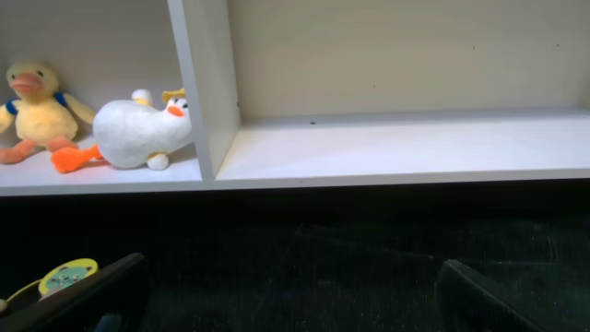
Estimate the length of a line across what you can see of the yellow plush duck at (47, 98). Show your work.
Actual size ≈ 10.8 cm
Edge pixels: (47, 66), (47, 148)
Size in the image = 148 − 66 = 82 px
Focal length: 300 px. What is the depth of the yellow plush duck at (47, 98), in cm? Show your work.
Distance = focal length × actual size / size in the image = 300 × 10.8 / 82 = 39.5 cm
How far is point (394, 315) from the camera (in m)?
0.265
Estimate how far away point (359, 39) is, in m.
0.422
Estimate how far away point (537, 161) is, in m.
0.314
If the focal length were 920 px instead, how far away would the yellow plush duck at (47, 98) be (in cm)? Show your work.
Distance = focal length × actual size / size in the image = 920 × 10.8 / 82 = 121.2 cm
